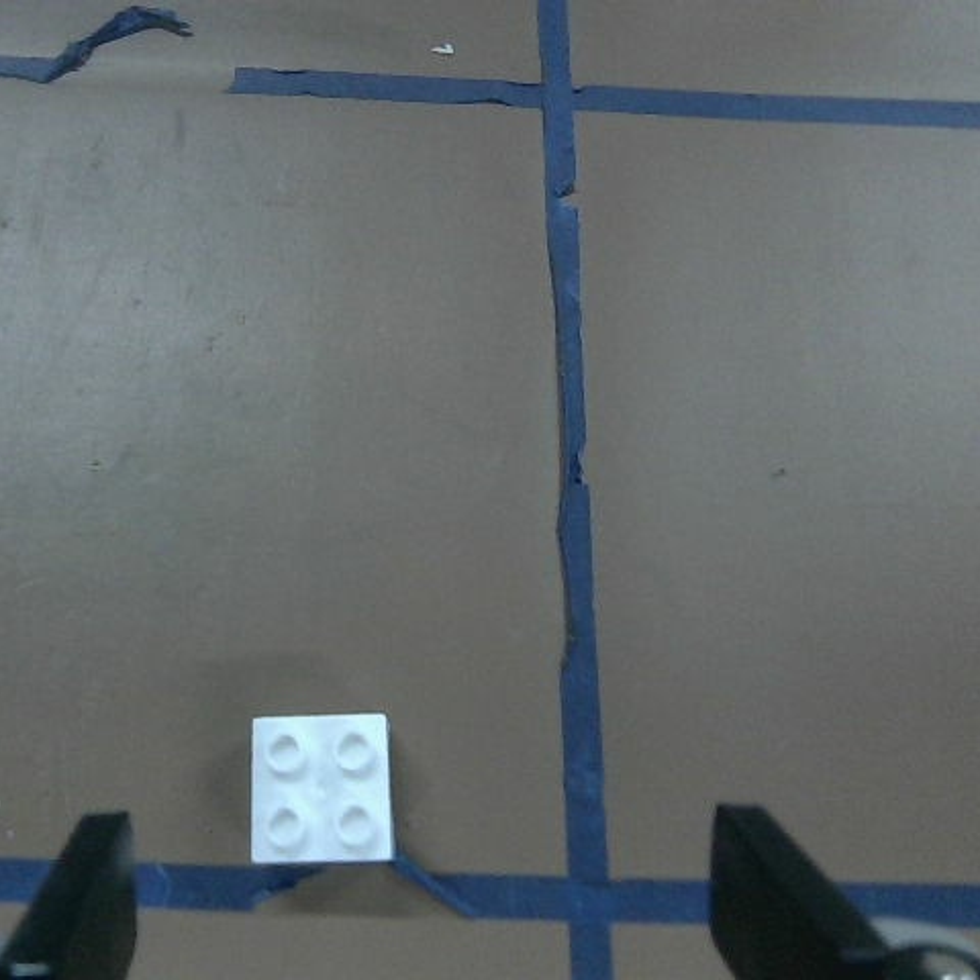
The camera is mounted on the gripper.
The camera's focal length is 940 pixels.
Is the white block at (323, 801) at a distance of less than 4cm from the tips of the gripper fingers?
no
